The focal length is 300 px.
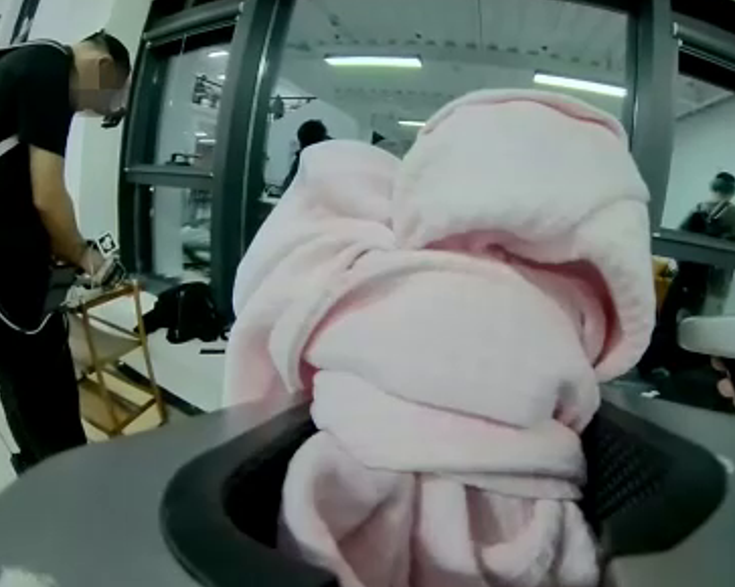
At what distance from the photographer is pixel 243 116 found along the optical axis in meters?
1.24

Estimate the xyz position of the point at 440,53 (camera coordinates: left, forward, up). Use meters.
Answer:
(-0.677, 2.792, 2.738)

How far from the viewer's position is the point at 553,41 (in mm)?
1994

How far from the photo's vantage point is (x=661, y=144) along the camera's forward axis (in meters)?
0.60

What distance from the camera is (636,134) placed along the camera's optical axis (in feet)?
2.27

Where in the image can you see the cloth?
(454, 339)

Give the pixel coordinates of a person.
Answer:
(21, 256)

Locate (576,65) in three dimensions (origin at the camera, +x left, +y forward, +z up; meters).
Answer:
(-2.091, 2.179, 2.452)

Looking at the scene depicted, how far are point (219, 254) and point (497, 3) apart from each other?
2809 mm

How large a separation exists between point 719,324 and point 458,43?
3.77 m

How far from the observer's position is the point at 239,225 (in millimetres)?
1427

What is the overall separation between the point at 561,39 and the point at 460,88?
6.737 ft

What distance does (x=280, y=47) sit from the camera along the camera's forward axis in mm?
1229

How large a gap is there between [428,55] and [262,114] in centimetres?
270.2

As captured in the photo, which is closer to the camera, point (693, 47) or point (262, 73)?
point (693, 47)

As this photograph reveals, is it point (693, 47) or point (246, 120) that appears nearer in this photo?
point (693, 47)

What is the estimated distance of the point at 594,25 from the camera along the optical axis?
4.972 feet

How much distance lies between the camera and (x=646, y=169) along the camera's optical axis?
25.62 inches
